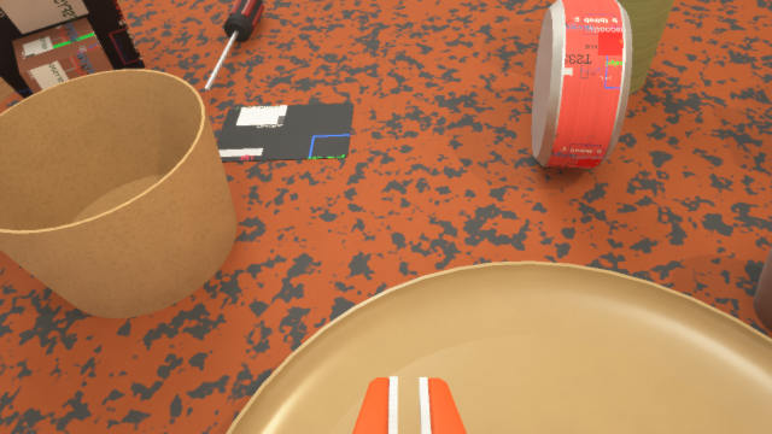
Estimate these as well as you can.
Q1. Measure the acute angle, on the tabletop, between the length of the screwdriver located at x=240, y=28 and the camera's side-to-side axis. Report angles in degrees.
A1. Roughly 85 deg

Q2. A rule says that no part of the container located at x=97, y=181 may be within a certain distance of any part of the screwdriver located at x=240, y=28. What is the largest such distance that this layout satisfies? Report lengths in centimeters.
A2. Roughly 7.3 centimetres

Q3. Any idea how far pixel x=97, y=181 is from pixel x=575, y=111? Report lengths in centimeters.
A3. Roughly 25.9 centimetres

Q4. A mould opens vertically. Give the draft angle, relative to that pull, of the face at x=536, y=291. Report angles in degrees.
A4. Roughly 61 deg

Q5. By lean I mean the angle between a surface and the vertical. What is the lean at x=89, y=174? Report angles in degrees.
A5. Roughly 6 deg

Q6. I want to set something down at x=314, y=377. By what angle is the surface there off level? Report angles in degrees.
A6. Roughly 27 deg

